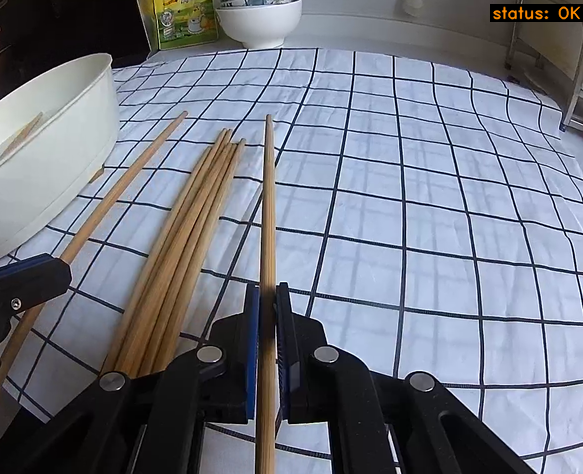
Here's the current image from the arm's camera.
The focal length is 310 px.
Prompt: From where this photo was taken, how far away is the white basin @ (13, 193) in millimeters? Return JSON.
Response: {"value_mm": 144}

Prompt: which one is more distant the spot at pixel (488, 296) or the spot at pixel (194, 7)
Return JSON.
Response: {"value": "spot at pixel (194, 7)"}

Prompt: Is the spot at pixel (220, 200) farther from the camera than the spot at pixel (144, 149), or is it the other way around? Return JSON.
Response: {"value": "spot at pixel (144, 149)"}

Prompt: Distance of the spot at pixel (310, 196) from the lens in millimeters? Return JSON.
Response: {"value_mm": 200}

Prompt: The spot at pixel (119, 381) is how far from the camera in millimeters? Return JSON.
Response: {"value_mm": 61}

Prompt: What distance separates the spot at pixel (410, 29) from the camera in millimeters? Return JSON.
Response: {"value_mm": 405}

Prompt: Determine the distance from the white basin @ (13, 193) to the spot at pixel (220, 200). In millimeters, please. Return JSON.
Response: {"value_mm": 150}

